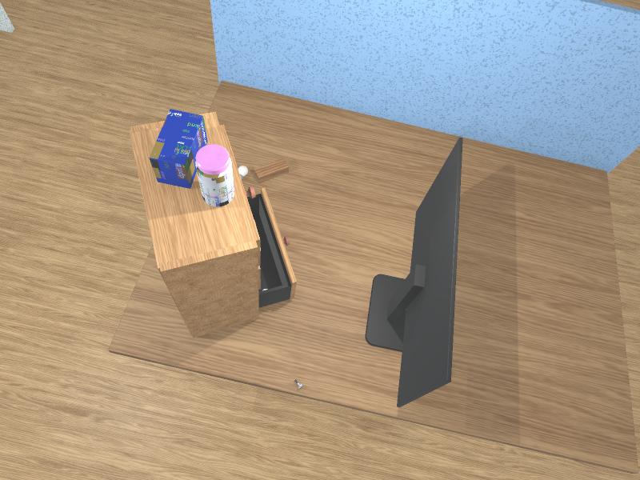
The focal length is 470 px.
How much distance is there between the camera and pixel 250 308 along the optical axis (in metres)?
1.208

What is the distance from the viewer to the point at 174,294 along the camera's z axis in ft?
3.179

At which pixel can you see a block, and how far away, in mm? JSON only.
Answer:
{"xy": [271, 170], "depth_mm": 1503}

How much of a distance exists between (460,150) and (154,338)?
3.008 ft

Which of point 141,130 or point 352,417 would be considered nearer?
point 141,130

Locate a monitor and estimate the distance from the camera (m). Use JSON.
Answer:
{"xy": [423, 291], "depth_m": 1.107}

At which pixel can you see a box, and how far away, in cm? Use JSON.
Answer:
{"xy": [178, 148], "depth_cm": 88.7}

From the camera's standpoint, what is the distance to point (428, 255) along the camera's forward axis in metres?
1.134

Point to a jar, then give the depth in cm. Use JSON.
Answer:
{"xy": [215, 174], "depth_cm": 83.7}

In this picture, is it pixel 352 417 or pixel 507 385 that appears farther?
pixel 352 417

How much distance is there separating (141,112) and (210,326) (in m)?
1.620

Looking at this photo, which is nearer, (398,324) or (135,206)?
(398,324)

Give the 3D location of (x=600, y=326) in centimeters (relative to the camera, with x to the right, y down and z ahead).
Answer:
(85.1, 26.1, 141.9)

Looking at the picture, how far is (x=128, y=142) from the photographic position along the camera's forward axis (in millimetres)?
2329

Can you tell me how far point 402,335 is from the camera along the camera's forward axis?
1.326 meters

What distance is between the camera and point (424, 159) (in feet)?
5.357

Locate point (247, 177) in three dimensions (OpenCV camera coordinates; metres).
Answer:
(-0.235, -0.204, 1.519)

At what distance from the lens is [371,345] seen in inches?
51.58

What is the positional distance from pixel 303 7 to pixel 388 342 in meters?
1.001

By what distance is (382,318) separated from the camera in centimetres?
134.3

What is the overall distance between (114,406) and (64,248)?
2.399 feet
